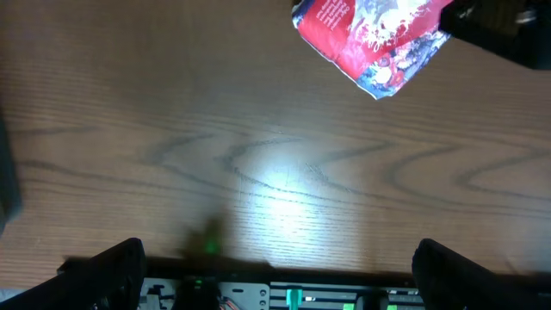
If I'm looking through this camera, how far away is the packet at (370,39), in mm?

Measured from the camera, the packet at (370,39) is 249 mm away.

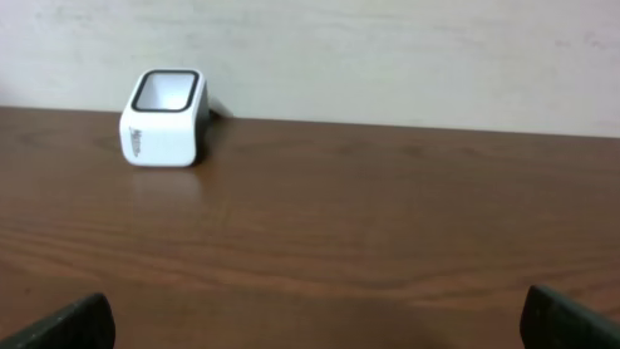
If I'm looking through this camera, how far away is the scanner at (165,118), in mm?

Measured from the camera, the scanner at (165,118) is 454 mm away.

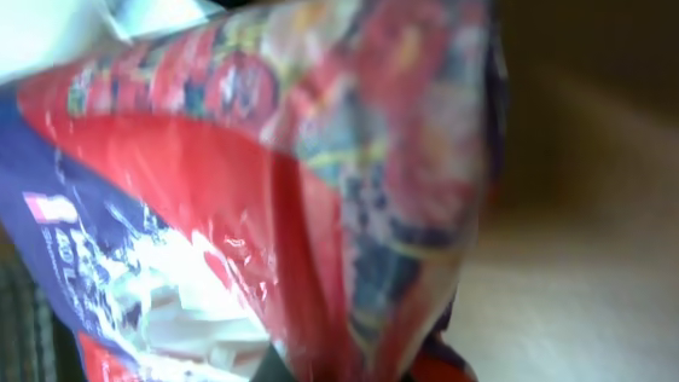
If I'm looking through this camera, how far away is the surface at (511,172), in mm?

Measured from the camera, the surface at (511,172) is 168 mm away.

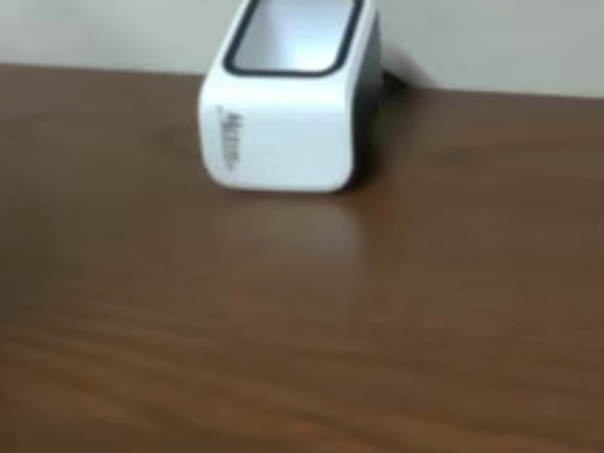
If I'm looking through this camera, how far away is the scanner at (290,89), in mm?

Measured from the camera, the scanner at (290,89) is 478 mm away.

